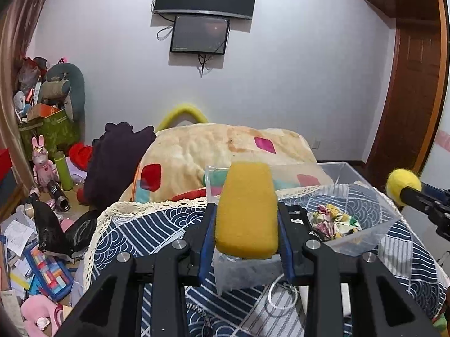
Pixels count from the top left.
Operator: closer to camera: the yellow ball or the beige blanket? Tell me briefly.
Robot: Looks like the yellow ball.
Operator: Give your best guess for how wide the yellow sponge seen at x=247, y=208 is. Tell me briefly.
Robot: Around 3.5 centimetres across.
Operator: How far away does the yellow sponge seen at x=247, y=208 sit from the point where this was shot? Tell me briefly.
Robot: About 10.8 centimetres.
